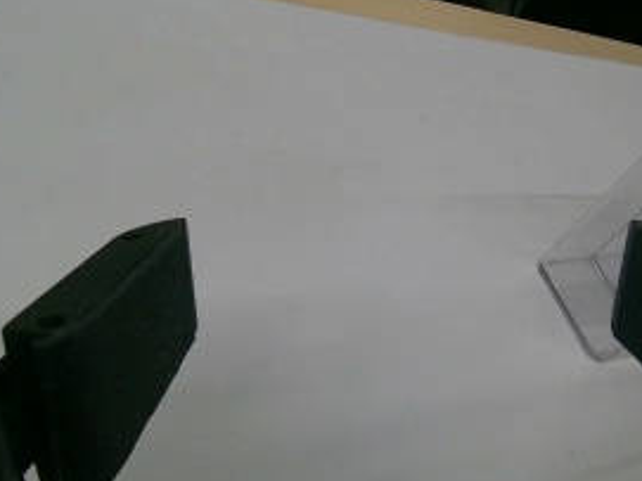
depth at the spot at (221,328)	7 inches
real distance the spot at (321,214) to the spot at (219,8)	6 inches
camera-to-spot at (543,278) distance	10 inches
distance from camera to the spot at (354,88)	12 inches
range the spot at (313,91) to the spot at (221,328)	6 inches
measured depth of the spot at (219,8)	13 inches
distance between the spot at (354,88) and the spot at (543,278)	6 inches
camera-to-spot at (321,214) distance	9 inches
